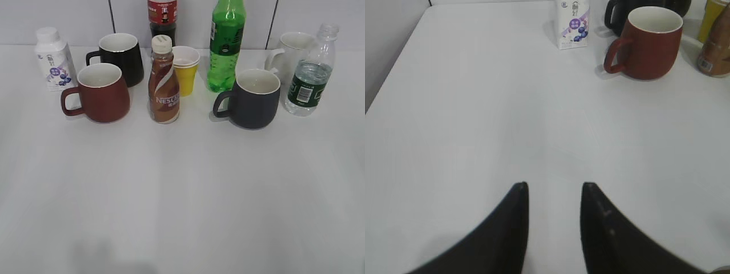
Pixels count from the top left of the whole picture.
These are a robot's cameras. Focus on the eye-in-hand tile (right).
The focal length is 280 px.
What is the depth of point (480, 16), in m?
0.603
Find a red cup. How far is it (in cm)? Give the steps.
Location: (651, 43)
Opposite edges: (619, 36), (678, 50)
Size in the image = sqrt((678 - 619)**2 + (50 - 36)**2) = 61 px
True size ~ 8.6 cm
Depth = focal length * true size / size in the image = 280 * 8.6 / 61 = 39.5 cm
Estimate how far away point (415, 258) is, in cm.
27.4
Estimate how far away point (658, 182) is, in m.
0.323
